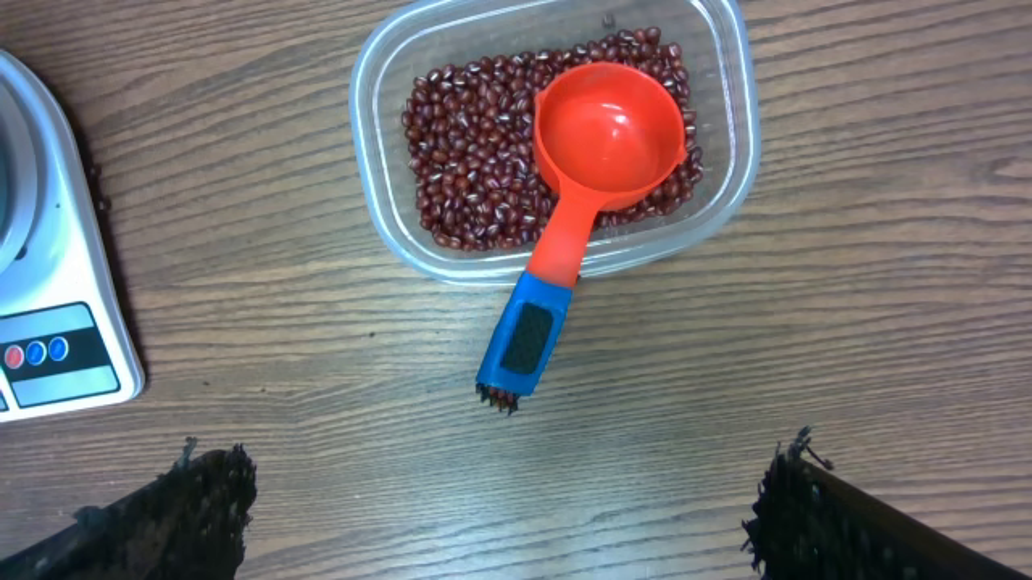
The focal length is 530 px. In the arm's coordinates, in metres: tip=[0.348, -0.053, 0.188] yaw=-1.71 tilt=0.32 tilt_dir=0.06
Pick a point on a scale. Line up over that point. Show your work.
Scale: pixel (70, 363)
Where the gripper would land: (531, 345)
Gap right in the image ≈ -0.269 m
Gap up in the image ≈ -0.036 m
Image right, in the arm's axes = (cos(yaw), sin(yaw)) = (cos(-1.71), sin(-1.71)) = (-0.139, -0.990)
Image up, in the arm's axes = (-sin(yaw), cos(yaw)) = (0.990, -0.139)
Move = gap right · image right + gap up · image up = -0.269 · (-0.139, -0.990) + (-0.036) · (0.990, -0.139) = (0.002, 0.271) m
New position = tip + move = (0.348, -0.053) + (0.002, 0.271) = (0.350, 0.218) m
Distance to move = √(0.002² + 0.271²) = 0.271 m
Already lined up (within 0.02 m)? 0.271 ≥ 0.02, so no
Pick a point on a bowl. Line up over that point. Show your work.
Bowl: pixel (439, 33)
Where the gripper would land: (531, 345)
Gap right in the image ≈ -0.041 m
Gap up in the image ≈ 0.126 m
Image right, in the arm's axes = (cos(yaw), sin(yaw)) = (cos(-1.71), sin(-1.71)) = (-0.139, -0.990)
Image up, in the arm's axes = (-sin(yaw), cos(yaw)) = (0.990, -0.139)
Move = gap right · image right + gap up · image up = -0.041 · (-0.139, -0.990) + 0.126 · (0.990, -0.139) = (0.130, 0.023) m
New position = tip + move = (0.348, -0.053) + (0.130, 0.023) = (0.478, -0.030) m
Distance to move = √(0.130² + 0.023²) = 0.132 m
Already lined up (within 0.02 m)? 0.132 ≥ 0.02, so no
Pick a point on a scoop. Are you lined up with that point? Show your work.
Scoop: pixel (607, 120)
Where the gripper would land: (531, 345)
Gap right in the image ≈ 0.032 m
Gap up in the image ≈ 0.094 m
Image right, in the arm's axes = (cos(yaw), sin(yaw)) = (cos(-1.71), sin(-1.71)) = (-0.139, -0.990)
Image up, in the arm's axes = (-sin(yaw), cos(yaw)) = (0.990, -0.139)
Move = gap right · image right + gap up · image up = 0.032 · (-0.139, -0.990) + 0.094 · (0.990, -0.139) = (0.089, -0.045) m
New position = tip + move = (0.348, -0.053) + (0.089, -0.045) = (0.437, -0.098) m
Distance to move = √(0.089² + (-0.045)²) = 0.100 m
Lined up (within 0.02 m)? 0.100 ≥ 0.02, so no
